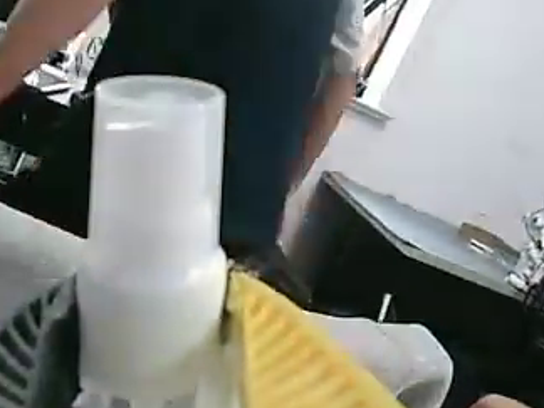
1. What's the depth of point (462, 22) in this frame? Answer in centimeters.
Estimated at 269.8 centimeters.
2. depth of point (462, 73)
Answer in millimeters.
2759 millimeters, roughly.
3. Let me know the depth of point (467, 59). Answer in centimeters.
About 275.0 centimeters.
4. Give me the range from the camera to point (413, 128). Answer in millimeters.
Maybe 2765 millimeters.
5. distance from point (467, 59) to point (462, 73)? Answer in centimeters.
Just about 4.9 centimeters.
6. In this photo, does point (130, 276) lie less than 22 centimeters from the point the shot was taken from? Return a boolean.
True
